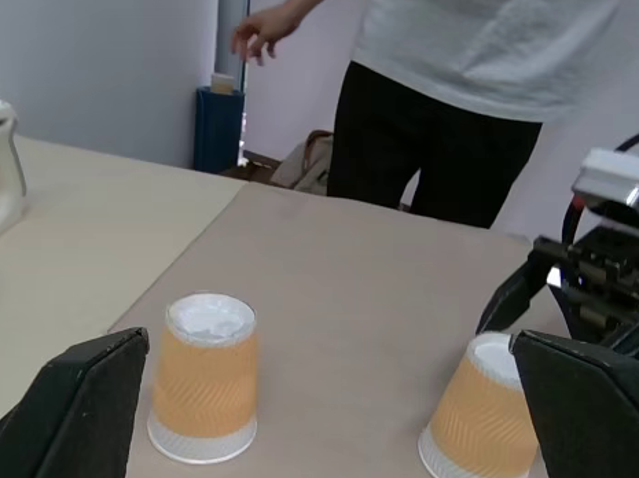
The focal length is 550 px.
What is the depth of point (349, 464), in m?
0.346
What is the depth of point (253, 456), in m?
0.343
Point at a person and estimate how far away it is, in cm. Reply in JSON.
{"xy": [462, 78], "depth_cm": 80.2}
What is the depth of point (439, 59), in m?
0.801
